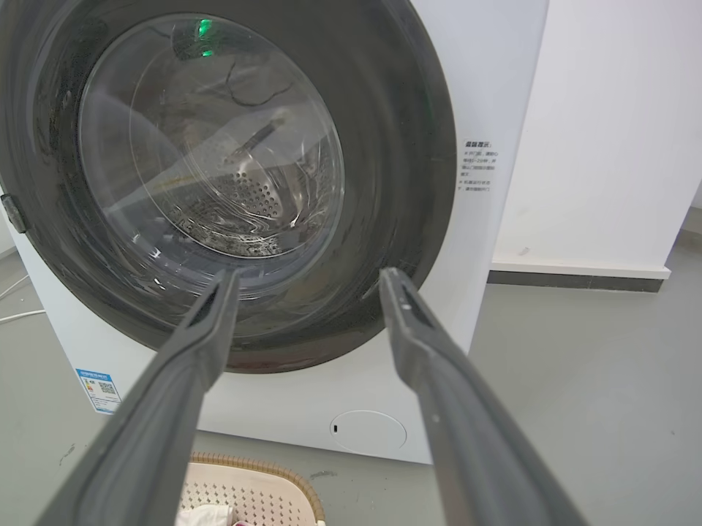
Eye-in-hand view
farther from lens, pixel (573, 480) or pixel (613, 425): pixel (613, 425)
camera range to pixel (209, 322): 0.09 metres
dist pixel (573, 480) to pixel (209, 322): 0.71 metres
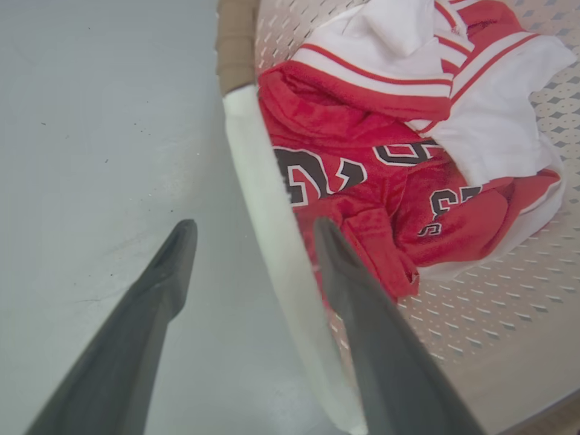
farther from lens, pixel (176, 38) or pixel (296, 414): pixel (296, 414)
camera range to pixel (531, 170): 0.25 metres
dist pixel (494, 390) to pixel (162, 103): 0.29 metres
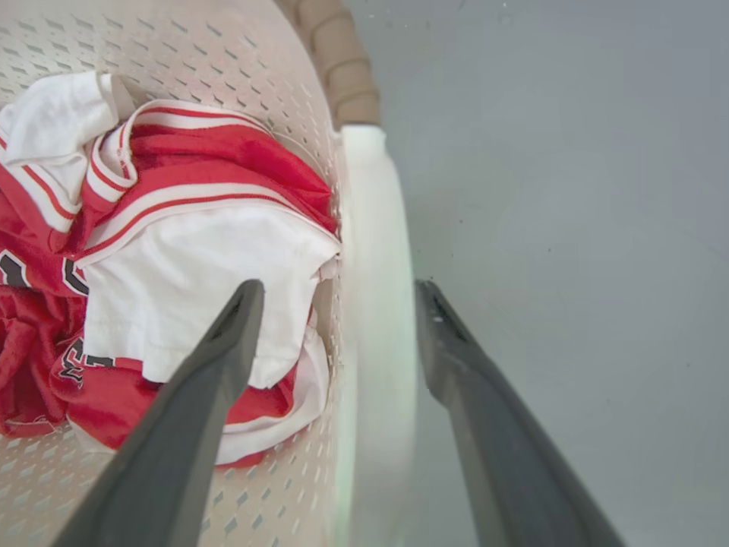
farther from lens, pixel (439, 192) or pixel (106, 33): pixel (439, 192)
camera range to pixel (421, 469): 0.27 metres
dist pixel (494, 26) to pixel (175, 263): 0.24 metres
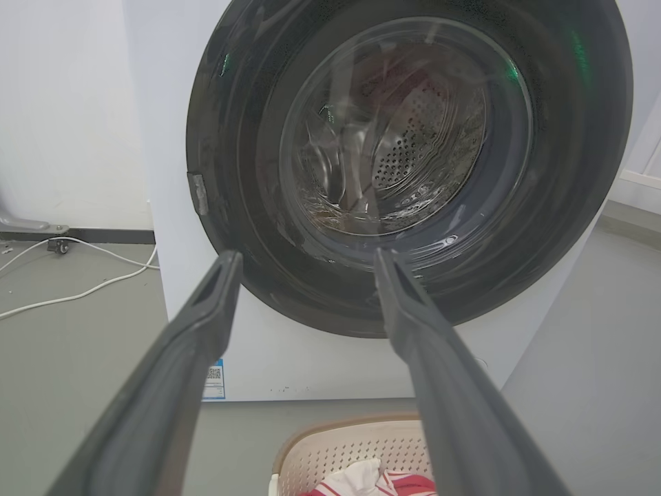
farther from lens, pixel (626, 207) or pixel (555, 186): pixel (626, 207)
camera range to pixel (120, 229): 1.07 metres
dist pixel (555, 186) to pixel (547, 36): 0.17 metres
